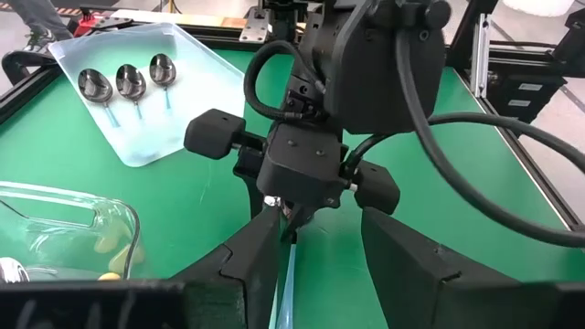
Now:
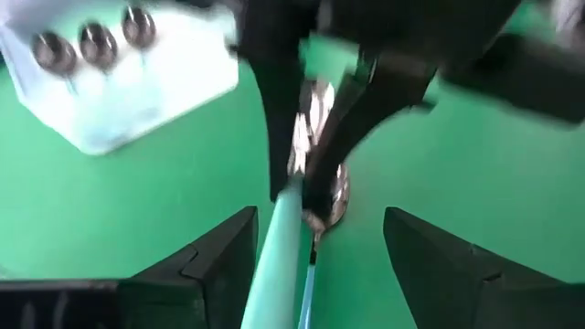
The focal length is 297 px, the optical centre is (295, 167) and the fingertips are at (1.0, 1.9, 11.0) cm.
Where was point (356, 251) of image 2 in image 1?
[322, 240]
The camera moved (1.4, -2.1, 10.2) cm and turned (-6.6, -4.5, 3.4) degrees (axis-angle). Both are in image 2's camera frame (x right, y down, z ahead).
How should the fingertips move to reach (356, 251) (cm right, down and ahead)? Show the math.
Match in image 1: (322, 240)
Lens distortion: small
Corrected for the turn = (322, 240) rotated by (6.6, 4.5, -3.4) degrees = (348, 203)
Parallax in y = 203 - 251 = -48 px
Pixels from centre = 203 - 167 = 36 px
Depth = (focal length * move down - pixels from centre * move ahead) / parallax = (297 * (-2.1) - 36 * 10.2) / (-48) = (-623.7 - 367.2) / (-48) = -990.9 / (-48) = 20.6 cm
Right of the camera = (x - centre x) * depth / focal length = (356 - 295) * 20.6 / 297 = 4.2 cm
Down from the camera = (y - centre y) * depth / focal length = (251 - 167) * 20.6 / 297 = 5.8 cm
From the fingertips = (right, down, depth) - fingertips = (4.2, 5.8, 20.6) - (1.0, 1.9, 11.0) = (3.2, 3.9, 9.6) cm
Is that point where the fingertips would close? no
